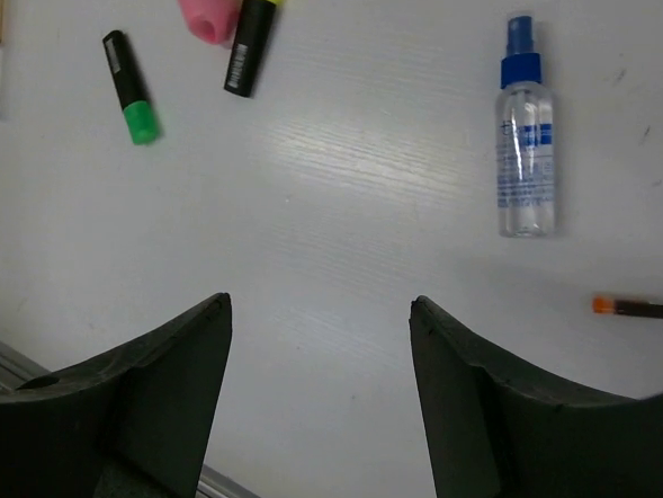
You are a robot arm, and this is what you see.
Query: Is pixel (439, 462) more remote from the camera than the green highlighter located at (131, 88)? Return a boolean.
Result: False
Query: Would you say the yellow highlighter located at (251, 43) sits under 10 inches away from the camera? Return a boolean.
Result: False
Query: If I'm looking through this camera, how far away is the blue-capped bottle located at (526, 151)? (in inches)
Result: 10.1 inches
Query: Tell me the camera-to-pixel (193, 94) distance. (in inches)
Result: 15.0 inches
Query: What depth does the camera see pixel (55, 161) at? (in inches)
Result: 18.6 inches
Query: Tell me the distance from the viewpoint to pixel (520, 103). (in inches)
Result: 10.1 inches
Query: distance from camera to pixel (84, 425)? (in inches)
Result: 2.6 inches
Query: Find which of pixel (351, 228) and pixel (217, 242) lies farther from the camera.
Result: Pixel (217, 242)
